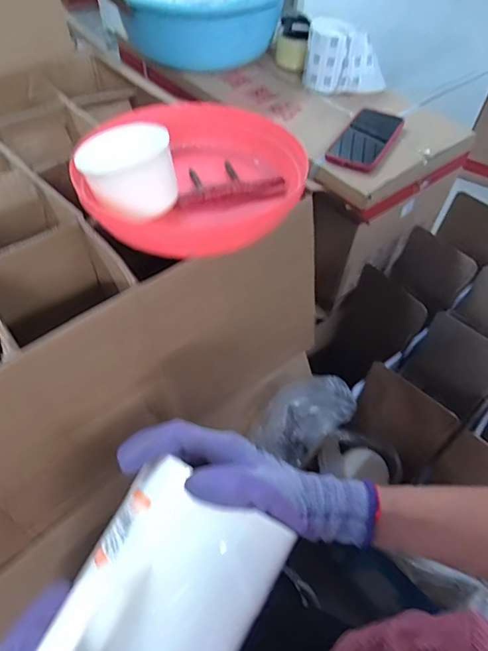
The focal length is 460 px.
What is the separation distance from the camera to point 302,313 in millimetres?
587

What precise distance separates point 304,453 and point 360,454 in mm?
94

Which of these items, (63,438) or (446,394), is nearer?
(63,438)

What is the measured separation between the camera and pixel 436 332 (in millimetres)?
721

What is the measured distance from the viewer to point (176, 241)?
1.469 feet

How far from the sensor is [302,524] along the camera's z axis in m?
0.33

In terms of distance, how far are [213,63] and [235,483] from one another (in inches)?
34.20

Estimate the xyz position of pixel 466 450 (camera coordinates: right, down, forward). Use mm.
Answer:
(297, 167, 610)

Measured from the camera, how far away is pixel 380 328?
810 mm

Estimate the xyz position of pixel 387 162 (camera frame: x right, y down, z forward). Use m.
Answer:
(0.217, -0.247, 0.692)

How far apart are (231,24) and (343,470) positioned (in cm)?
80.6

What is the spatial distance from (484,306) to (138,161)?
0.67 meters

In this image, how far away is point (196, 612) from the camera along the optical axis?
0.30 metres

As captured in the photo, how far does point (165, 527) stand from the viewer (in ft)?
1.00

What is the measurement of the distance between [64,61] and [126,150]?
15.50 inches

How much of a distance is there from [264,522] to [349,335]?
61.8cm

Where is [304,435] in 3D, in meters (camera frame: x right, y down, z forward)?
(0.093, 0.168, 0.697)

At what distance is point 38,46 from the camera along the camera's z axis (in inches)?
26.55

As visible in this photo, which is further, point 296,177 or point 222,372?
point 222,372

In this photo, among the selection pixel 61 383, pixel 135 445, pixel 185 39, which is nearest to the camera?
pixel 135 445

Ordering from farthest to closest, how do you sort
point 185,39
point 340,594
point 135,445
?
point 185,39, point 340,594, point 135,445

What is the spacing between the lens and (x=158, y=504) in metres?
0.32

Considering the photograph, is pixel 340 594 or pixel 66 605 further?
pixel 340 594
